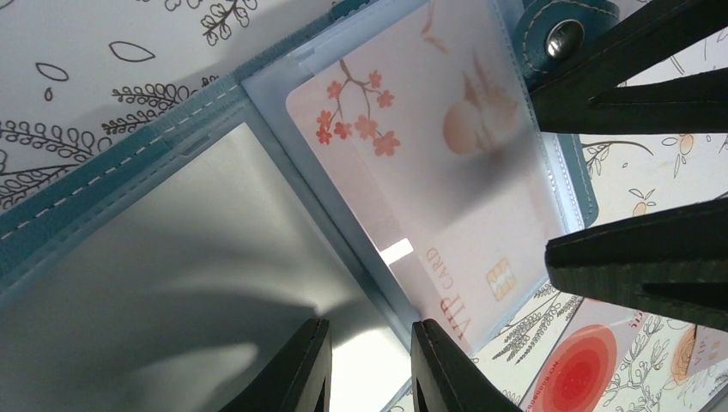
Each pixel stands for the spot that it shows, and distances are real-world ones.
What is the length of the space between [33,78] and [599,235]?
0.105m

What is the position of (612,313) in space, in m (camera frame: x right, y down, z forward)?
(0.109, 0.048, 0.163)

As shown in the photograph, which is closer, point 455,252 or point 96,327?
point 96,327

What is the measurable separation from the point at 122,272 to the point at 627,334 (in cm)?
20.5

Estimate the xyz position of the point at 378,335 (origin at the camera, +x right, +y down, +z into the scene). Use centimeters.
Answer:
(0.4, 3.7, 10.5)

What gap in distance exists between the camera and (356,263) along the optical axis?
0.307ft

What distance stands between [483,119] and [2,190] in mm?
99

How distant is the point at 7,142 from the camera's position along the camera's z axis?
6.5 cm

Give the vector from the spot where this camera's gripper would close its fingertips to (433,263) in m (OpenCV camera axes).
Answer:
(0.015, -0.020, -0.001)

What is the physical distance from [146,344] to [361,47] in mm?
78

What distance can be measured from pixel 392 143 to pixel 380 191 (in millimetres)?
11

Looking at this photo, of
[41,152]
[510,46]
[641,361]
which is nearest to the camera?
[41,152]

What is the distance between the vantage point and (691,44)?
8.0cm

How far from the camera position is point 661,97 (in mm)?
94

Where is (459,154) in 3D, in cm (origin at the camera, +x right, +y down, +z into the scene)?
(2.3, -1.2, 9.0)

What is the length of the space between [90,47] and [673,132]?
13.7 cm

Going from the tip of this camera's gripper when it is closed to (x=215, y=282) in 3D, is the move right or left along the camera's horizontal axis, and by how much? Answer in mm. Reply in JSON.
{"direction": "left", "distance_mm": 35}

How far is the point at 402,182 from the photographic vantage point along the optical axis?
8.5 cm

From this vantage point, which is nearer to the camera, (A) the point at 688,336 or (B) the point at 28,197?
(B) the point at 28,197

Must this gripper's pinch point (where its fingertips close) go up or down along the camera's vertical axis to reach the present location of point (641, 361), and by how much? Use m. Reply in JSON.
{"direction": "down", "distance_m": 0.045}

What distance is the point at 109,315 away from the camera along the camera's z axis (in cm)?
7.6

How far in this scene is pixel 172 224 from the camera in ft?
0.250

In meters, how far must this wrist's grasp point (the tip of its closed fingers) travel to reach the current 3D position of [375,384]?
0.024

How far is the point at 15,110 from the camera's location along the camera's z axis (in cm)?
6.4

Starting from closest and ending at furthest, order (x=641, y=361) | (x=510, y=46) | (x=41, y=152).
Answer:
(x=41, y=152), (x=510, y=46), (x=641, y=361)

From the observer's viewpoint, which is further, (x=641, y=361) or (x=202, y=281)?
(x=641, y=361)

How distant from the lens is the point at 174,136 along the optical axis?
73 millimetres
